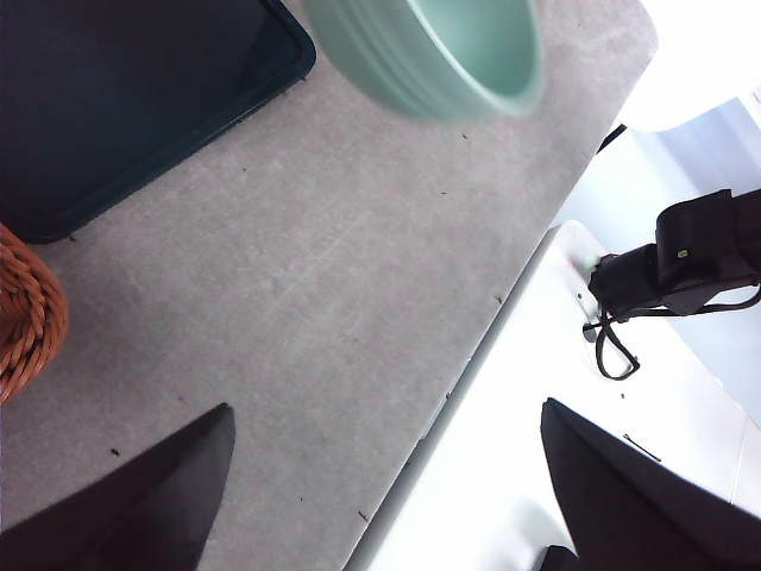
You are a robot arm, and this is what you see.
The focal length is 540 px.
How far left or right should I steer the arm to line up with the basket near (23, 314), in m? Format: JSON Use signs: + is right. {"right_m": -0.165}
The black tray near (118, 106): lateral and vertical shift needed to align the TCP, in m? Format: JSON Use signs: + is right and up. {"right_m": -0.170, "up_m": 0.057}
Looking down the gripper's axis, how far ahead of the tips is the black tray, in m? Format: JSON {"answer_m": 0.252}
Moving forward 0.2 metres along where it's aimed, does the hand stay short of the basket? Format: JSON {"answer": false}
